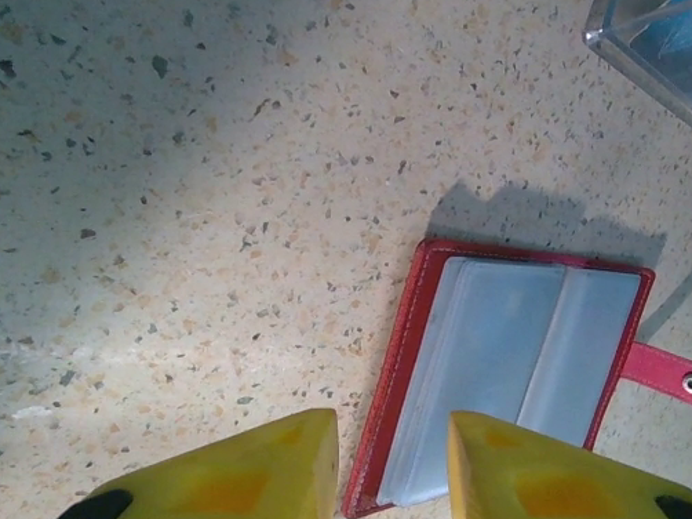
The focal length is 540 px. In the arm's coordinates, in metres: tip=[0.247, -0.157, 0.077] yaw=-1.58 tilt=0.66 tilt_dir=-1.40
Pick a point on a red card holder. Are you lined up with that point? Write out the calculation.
Red card holder: pixel (689, 380)
Spot straight below the gripper: (239, 298)
Gap right in the image ≈ 0.216 m
Gap up in the image ≈ -0.098 m
Image right, in the arm's axes = (cos(yaw), sin(yaw)) = (cos(-1.58), sin(-1.58)) = (-0.009, -1.000)
Image up, in the arm's axes = (-sin(yaw), cos(yaw)) = (1.000, -0.009)
Move = gap right × image right + gap up × image up = 0.216 × (-0.009, -1.000) + (-0.098) × (1.000, -0.009) = (-0.100, -0.215) m
New position = tip + move = (0.247, -0.157) + (-0.100, -0.215) = (0.147, -0.372) m
Distance to move = √((-0.100)² + (-0.215)²) = 0.237 m
Lined up (within 0.02 m)? 0.237 ≥ 0.02, so no
